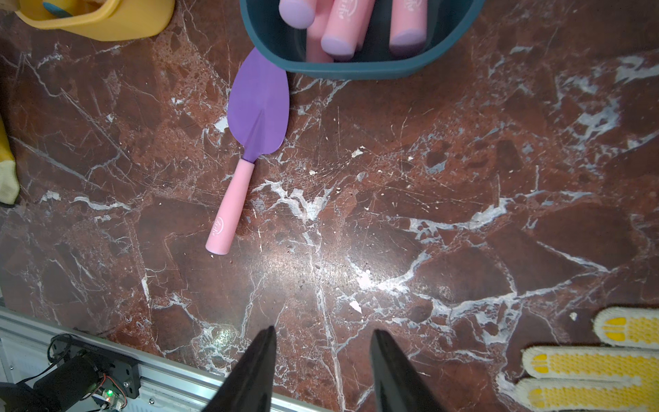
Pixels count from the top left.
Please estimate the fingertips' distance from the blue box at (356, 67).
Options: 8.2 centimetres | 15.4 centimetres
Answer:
15.4 centimetres
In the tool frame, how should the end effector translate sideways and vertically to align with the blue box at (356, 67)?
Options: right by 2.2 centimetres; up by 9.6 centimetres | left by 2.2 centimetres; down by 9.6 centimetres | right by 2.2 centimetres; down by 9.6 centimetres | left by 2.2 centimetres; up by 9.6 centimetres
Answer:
right by 2.2 centimetres; up by 9.6 centimetres
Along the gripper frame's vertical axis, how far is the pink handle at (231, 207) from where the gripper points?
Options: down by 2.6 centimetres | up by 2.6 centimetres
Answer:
down by 2.6 centimetres
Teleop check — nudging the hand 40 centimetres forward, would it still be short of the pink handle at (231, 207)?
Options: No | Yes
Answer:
No
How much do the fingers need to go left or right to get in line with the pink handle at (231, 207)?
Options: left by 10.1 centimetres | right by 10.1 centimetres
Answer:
left by 10.1 centimetres
